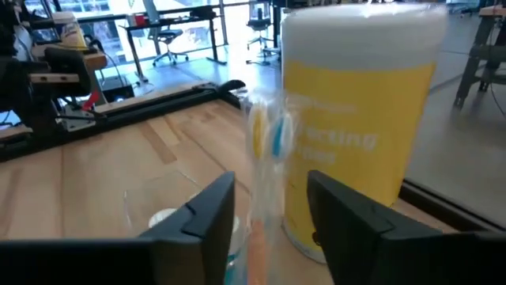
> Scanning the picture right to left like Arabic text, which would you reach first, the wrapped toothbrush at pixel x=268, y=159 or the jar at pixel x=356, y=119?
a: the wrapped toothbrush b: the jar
b
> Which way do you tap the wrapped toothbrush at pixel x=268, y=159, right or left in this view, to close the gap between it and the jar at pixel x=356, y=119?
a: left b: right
b
